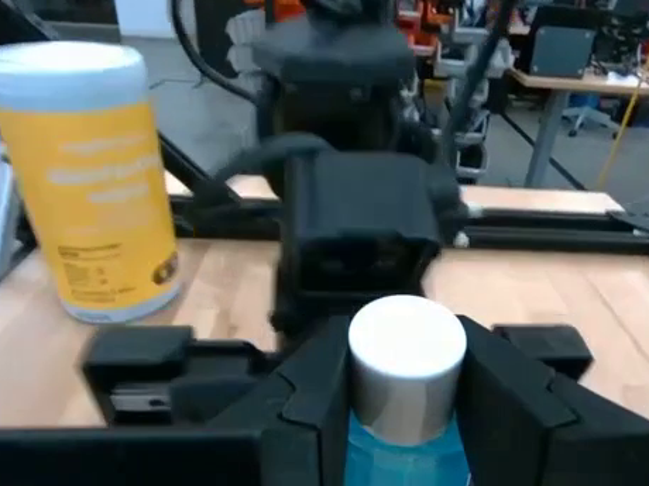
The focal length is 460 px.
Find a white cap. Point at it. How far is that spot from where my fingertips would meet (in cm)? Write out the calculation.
Where the fingertips would meet: pixel (398, 333), depth ≈ 10.9 cm
White cap: pixel (405, 331), depth ≈ 8.6 cm
Ahead = object depth - fingertip depth = 8.6 - 10.9 = -2.3 cm
Right of the fingertips ≈ -0.1 cm
Down from the fingertips ≈ -0.4 cm
Distance = √(ahead² + right² + down²) = √((-2.3)² + (-0.1)² + (-0.4)²) = 2.3 cm
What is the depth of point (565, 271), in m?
0.509
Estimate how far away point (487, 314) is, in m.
0.437
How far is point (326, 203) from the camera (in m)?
0.136
